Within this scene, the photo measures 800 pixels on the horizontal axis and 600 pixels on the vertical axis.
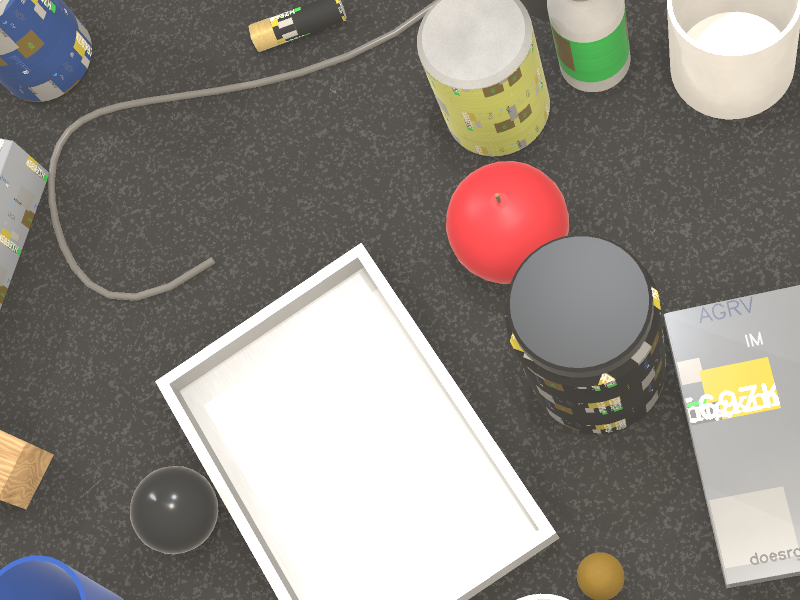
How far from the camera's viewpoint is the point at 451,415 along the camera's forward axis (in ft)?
2.896

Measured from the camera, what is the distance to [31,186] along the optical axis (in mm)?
991

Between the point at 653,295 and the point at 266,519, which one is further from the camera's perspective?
the point at 266,519

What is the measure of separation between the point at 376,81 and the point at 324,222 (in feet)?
0.372

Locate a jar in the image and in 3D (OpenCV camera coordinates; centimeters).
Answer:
[588,332], at (10.3, 1.8, 73.5)

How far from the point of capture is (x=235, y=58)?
100.8 centimetres

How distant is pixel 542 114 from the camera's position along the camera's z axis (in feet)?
3.009

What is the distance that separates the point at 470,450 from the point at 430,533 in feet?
0.194

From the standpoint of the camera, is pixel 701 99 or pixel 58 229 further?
pixel 58 229

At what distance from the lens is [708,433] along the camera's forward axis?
2.708ft

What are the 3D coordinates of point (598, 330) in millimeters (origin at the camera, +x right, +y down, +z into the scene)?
(108, 17, 734)

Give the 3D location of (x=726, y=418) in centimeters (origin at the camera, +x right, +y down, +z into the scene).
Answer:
(20.1, 7.3, 82.6)

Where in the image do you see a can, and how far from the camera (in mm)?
(485, 73), 836 mm

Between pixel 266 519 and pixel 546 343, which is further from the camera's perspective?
pixel 266 519

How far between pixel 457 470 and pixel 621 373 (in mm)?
168

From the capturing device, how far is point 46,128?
1.025 meters

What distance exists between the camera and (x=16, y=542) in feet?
3.028

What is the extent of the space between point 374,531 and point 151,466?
16.5cm

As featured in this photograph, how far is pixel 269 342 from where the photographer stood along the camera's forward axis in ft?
3.040
